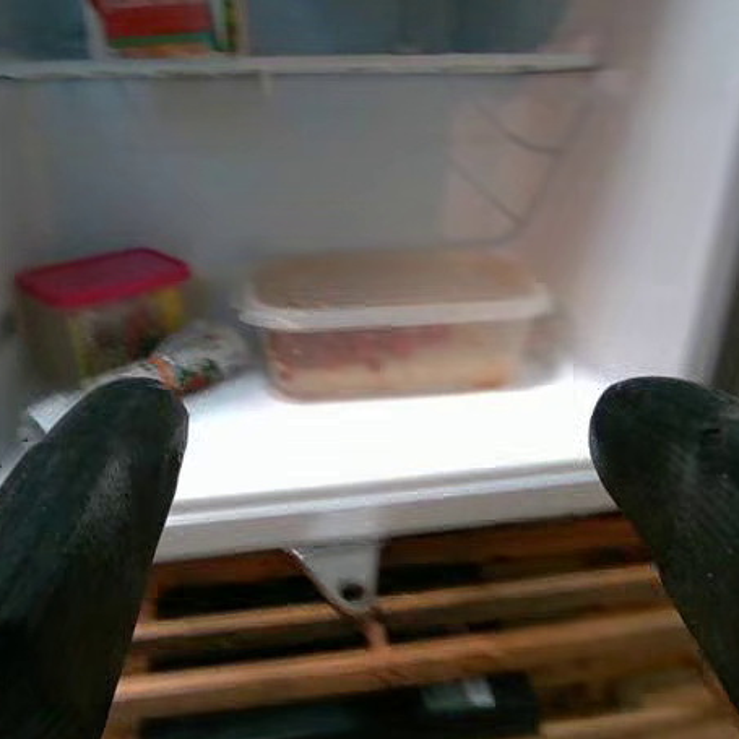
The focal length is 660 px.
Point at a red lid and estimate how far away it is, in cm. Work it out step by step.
Position in the image: (106, 278)
Edges: (30, 293), (184, 262)
Apparent span = sqrt((184 - 30)**2 + (293 - 262)**2) = 157 px
Physical span ~ 9.5 cm
Depth = focal length * physical span / apparent span = 660 * 9.5 / 157 = 39.9 cm
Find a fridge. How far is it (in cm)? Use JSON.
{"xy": [601, 127], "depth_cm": 37.9}
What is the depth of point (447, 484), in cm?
32.4
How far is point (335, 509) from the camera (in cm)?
31.1
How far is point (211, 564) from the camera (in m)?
0.32
